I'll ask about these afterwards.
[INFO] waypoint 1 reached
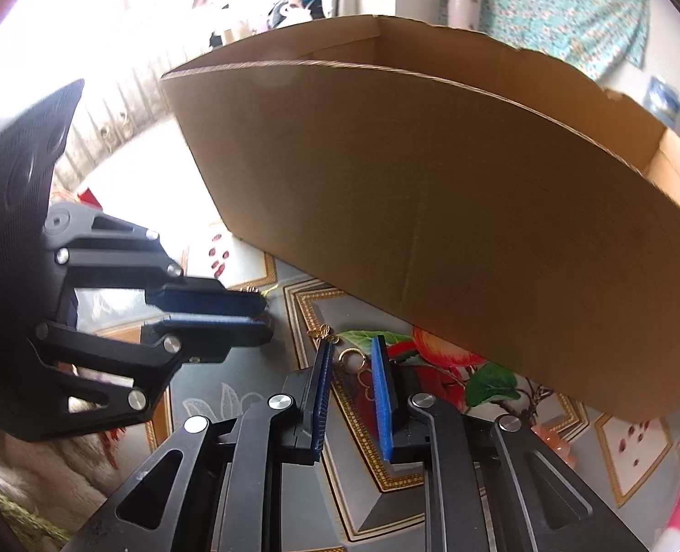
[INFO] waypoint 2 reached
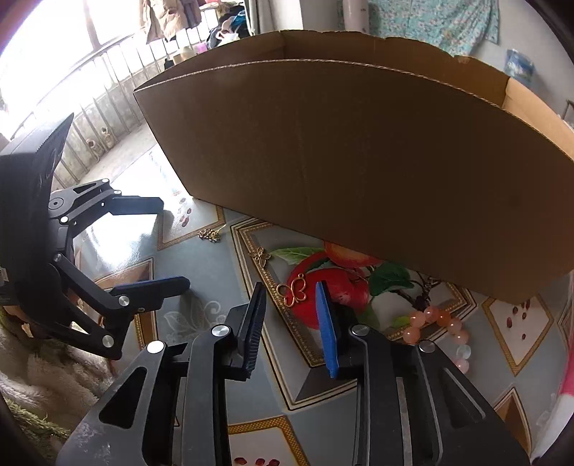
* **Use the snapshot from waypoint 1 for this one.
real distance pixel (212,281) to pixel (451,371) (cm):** 12.1
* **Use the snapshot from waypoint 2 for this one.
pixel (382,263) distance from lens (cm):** 13.1
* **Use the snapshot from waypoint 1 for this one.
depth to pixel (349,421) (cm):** 11.1
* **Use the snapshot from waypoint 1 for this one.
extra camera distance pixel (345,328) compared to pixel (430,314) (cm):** 2.2
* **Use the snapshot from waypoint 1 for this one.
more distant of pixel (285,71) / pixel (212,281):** pixel (212,281)
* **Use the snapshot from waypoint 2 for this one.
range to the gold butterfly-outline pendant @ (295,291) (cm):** 13.0
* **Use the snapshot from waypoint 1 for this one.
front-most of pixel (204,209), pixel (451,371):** pixel (451,371)
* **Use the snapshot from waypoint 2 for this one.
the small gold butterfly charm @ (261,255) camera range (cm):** 14.6
